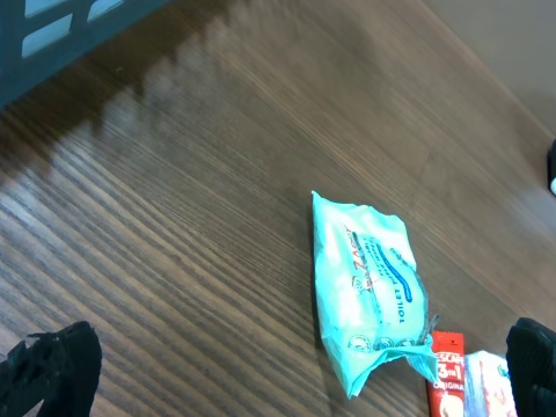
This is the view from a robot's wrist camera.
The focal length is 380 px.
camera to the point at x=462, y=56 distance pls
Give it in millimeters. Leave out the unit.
506
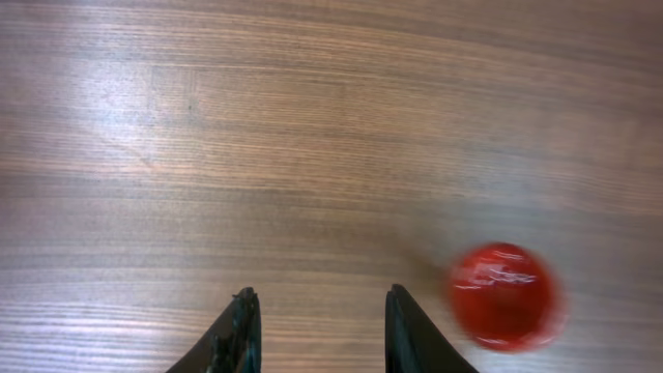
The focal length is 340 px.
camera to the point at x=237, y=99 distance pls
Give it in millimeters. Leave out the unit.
303
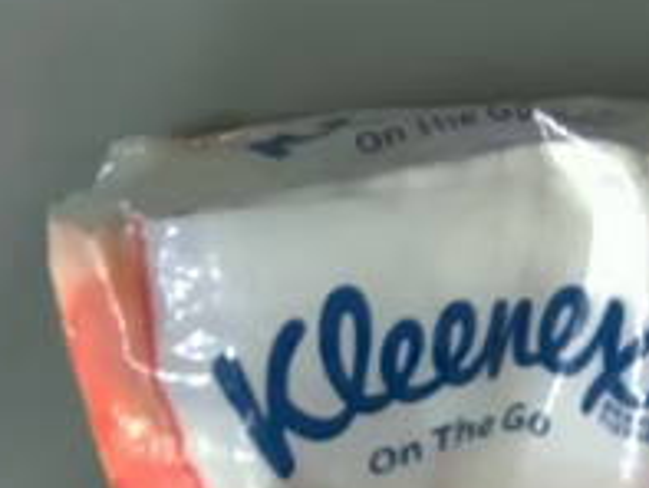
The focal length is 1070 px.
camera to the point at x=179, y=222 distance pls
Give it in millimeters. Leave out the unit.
64
